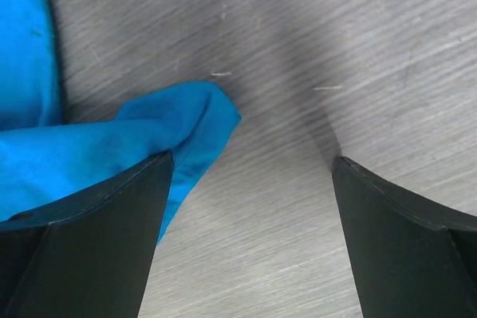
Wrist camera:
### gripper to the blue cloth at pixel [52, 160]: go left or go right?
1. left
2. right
1

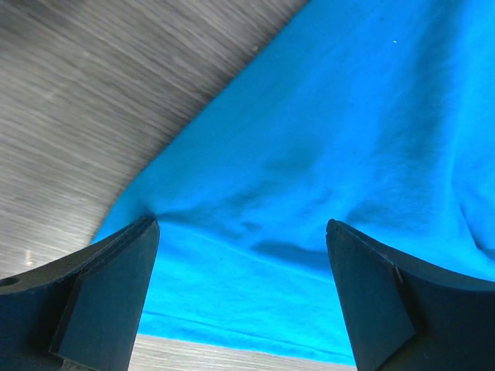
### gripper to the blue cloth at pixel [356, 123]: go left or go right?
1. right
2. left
1

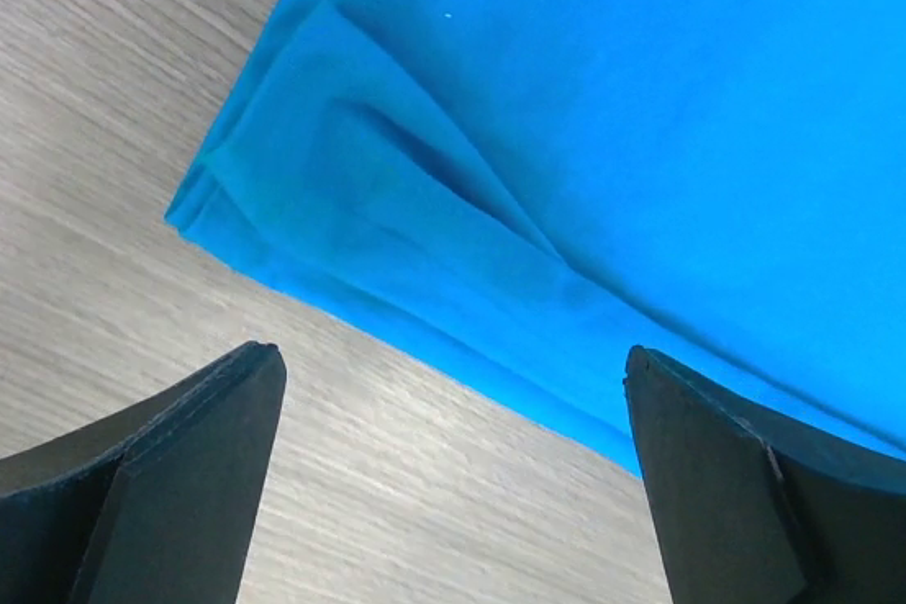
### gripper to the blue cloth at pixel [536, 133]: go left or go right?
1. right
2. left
1

